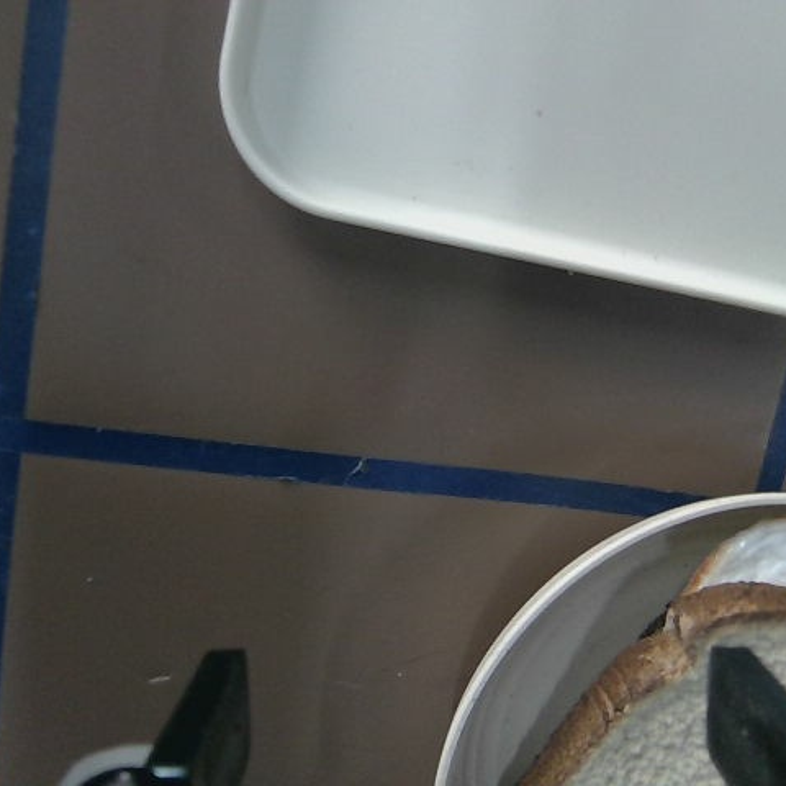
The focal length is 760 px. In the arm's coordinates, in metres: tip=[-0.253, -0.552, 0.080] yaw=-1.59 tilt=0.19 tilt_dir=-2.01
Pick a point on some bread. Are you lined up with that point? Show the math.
Bread: pixel (634, 729)
Spot straight below the gripper: (408, 531)
Error right in the picture ≈ 0.060 m
Error up in the picture ≈ -0.053 m
Picture right, in the arm's axes = (cos(yaw), sin(yaw)) = (cos(-1.59), sin(-1.59)) = (-0.019, -1.000)
Picture up, in the arm's axes = (-sin(yaw), cos(yaw)) = (1.000, -0.019)
Move = error right · picture right + error up · picture up = 0.060 · (-0.019, -1.000) + (-0.053) · (1.000, -0.019) = (-0.054, -0.059) m
Goal = tip + move = (-0.253, -0.552) + (-0.054, -0.059) = (-0.307, -0.611) m
Distance to move = √((-0.054)² + (-0.059)²) = 0.080 m
Lined up (within 0.02 m)? 0.080 ≥ 0.02, so no
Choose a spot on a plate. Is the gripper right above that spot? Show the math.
Plate: pixel (595, 606)
Spot straight below the gripper: (408, 531)
Error right in the picture ≈ 0.061 m
Error up in the picture ≈ -0.030 m
Picture right, in the arm's axes = (cos(yaw), sin(yaw)) = (cos(-1.59), sin(-1.59)) = (-0.019, -1.000)
Picture up, in the arm's axes = (-sin(yaw), cos(yaw)) = (1.000, -0.019)
Move = error right · picture right + error up · picture up = 0.061 · (-0.019, -1.000) + (-0.030) · (1.000, -0.019) = (-0.031, -0.060) m
Goal = tip + move = (-0.253, -0.552) + (-0.031, -0.060) = (-0.284, -0.612) m
Distance to move = √((-0.031)² + (-0.060)²) = 0.068 m
Lined up (within 0.02 m)? 0.068 ≥ 0.02, so no
